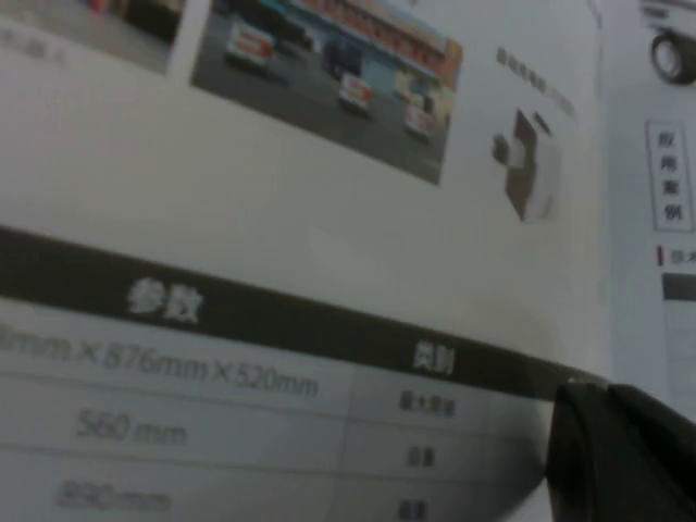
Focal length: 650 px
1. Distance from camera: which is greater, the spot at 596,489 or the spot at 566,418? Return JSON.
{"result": "spot at 566,418"}
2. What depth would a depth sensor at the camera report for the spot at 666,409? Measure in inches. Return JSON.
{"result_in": 3.9}
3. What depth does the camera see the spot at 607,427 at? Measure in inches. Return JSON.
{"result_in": 3.7}
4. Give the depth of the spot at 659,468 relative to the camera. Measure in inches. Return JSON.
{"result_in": 3.3}
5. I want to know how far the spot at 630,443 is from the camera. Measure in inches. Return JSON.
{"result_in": 3.5}
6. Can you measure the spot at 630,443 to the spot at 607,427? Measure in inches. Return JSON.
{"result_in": 0.2}
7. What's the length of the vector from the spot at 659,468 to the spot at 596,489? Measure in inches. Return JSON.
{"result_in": 0.4}
